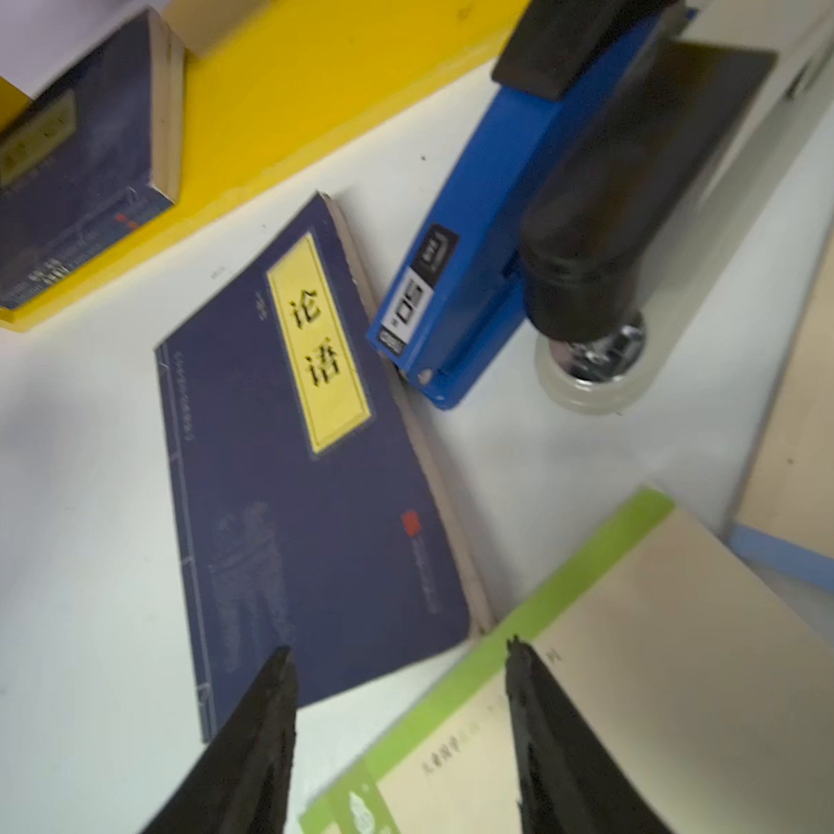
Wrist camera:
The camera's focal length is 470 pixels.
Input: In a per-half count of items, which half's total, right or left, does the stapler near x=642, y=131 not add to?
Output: left
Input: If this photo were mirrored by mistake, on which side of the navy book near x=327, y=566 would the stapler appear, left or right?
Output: left
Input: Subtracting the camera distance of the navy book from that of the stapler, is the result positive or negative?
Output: negative
